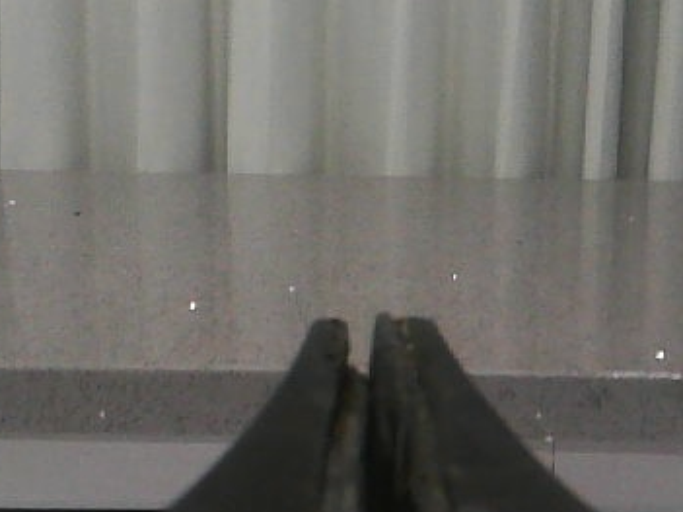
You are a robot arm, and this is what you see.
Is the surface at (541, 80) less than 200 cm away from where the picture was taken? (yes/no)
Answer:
Yes
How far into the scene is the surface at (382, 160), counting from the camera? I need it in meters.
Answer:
It's about 1.181 m away.
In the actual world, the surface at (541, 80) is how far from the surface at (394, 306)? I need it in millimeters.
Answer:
approx 586 mm
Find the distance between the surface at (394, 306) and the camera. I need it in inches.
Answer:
That's 25.9 in.
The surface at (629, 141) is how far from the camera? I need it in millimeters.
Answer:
It's 1195 mm away.
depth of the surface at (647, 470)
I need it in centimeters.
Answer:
Around 55.8 cm.
